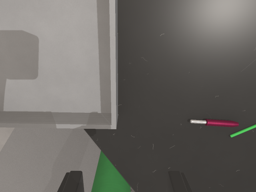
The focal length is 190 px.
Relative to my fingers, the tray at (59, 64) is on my left.
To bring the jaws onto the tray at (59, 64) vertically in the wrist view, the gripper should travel 3.9 centimetres up.
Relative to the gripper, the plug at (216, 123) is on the right.
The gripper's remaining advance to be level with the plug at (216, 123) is 11.0 centimetres.
